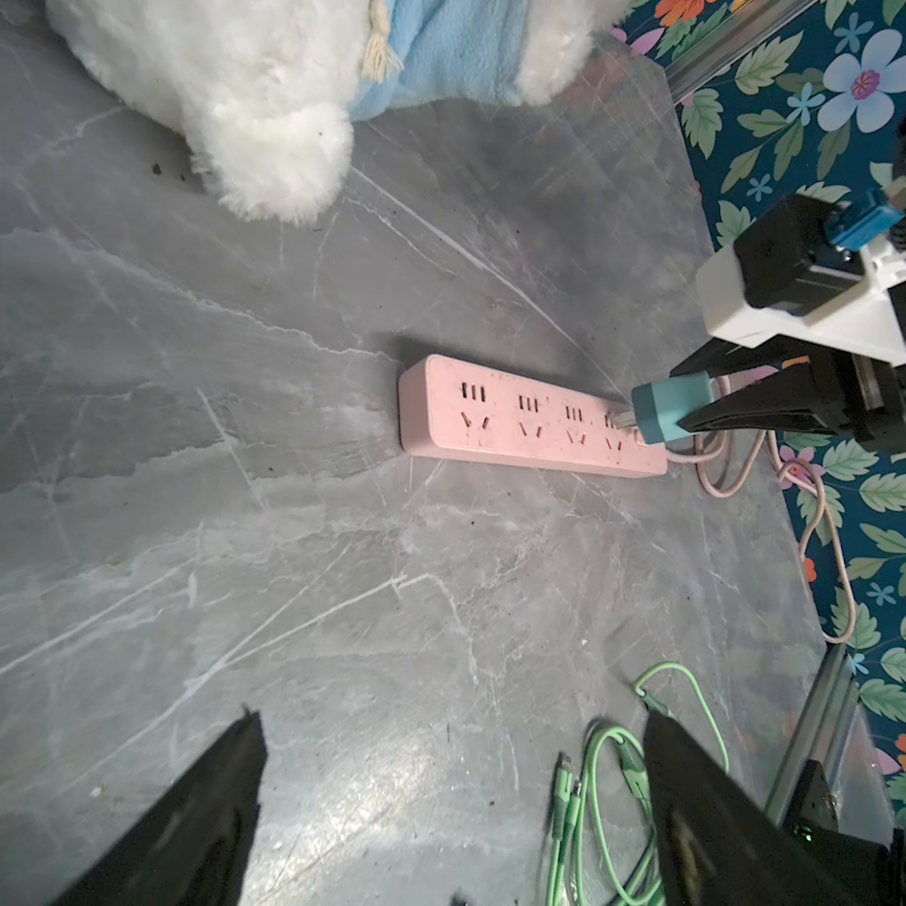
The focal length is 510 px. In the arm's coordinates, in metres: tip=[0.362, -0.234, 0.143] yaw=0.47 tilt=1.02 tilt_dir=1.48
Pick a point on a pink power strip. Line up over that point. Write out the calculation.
Pink power strip: pixel (476, 413)
Spot straight below the gripper: (236, 695)
Gap right in the image ≈ 0.090 m
Gap up in the image ≈ 0.120 m
Image right, in the arm's axes = (cos(yaw), sin(yaw)) = (cos(0.47), sin(0.47)) = (0.892, 0.453)
Image up, in the arm's axes = (-sin(yaw), cos(yaw)) = (-0.453, 0.892)
Move = gap right · image right + gap up · image up = 0.090 · (0.892, 0.453) + 0.120 · (-0.453, 0.892) = (0.026, 0.148) m
Target = tip + move = (0.362, -0.234) + (0.026, 0.148) = (0.388, -0.086) m
Distance to move = √(0.026² + 0.148²) = 0.150 m
Lined up before moving (within 0.02 m)? 0.150 ≥ 0.02, so no
